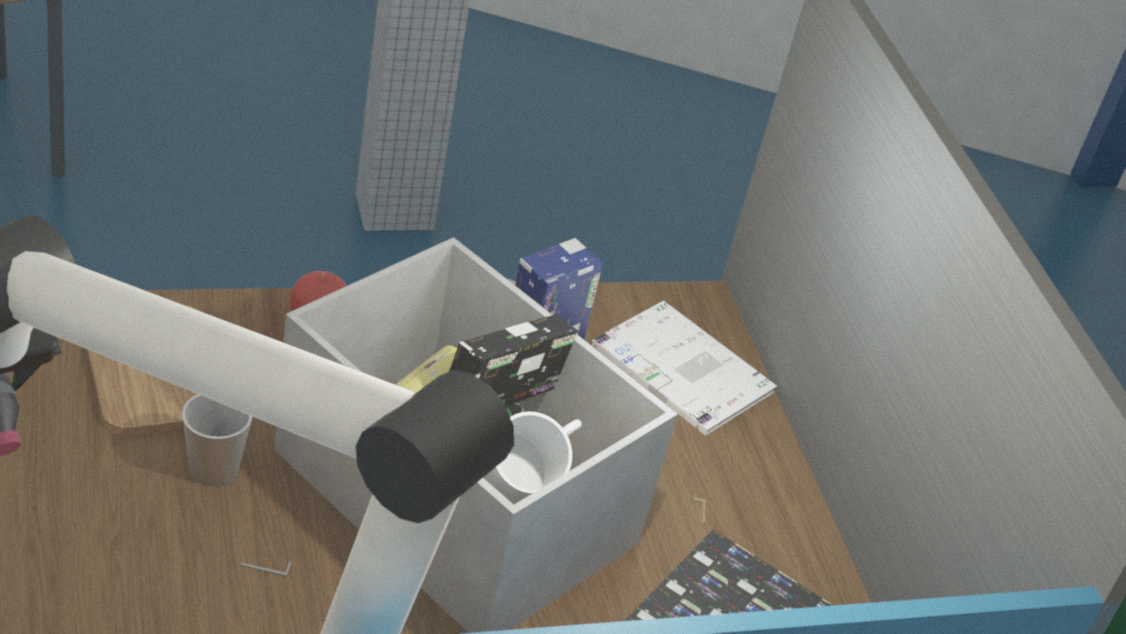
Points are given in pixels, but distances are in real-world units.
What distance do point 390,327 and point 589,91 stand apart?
213.8 centimetres

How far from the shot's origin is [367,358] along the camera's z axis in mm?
2116

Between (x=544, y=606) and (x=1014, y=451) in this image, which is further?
(x=544, y=606)

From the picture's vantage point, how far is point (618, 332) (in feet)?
7.746

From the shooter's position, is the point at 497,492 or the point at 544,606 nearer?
the point at 497,492

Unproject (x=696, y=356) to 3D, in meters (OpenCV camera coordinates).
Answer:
(0.184, 0.055, 2.351)

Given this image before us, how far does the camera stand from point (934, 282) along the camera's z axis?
1907 millimetres

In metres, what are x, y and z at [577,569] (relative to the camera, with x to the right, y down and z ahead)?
(0.017, 0.293, 1.990)

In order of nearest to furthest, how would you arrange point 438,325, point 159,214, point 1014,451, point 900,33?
point 1014,451, point 438,325, point 159,214, point 900,33

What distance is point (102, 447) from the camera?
205.2cm

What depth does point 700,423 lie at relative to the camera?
2250 millimetres

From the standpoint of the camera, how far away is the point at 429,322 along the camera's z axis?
7.125 ft

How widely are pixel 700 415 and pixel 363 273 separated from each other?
1379 mm

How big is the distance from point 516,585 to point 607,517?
0.471 feet

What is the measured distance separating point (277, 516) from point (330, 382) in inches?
26.05

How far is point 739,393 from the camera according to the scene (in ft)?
7.570

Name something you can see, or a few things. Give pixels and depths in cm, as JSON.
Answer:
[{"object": "box", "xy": [519, 357], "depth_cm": 192.7}, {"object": "mug", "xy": [533, 456], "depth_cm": 194.1}]

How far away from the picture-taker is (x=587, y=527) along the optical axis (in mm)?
1942
